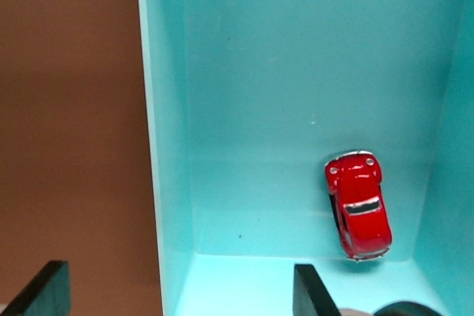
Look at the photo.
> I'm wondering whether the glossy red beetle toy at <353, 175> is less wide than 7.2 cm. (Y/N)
Y
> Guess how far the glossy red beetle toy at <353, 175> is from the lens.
33.0 cm
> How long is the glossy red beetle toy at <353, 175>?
9.4 cm
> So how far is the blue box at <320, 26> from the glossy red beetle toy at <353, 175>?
13.0 cm
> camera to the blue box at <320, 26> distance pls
30.9 cm
